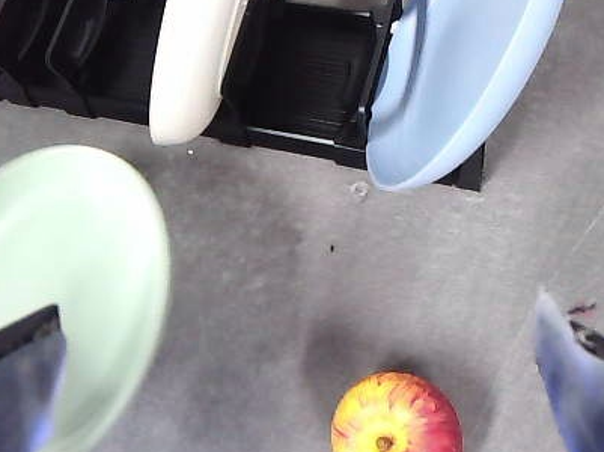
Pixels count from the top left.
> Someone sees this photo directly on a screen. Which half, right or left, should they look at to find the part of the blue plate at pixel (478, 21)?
Right.
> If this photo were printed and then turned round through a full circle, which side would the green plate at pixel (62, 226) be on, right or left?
Left.
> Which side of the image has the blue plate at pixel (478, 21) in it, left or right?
Right.
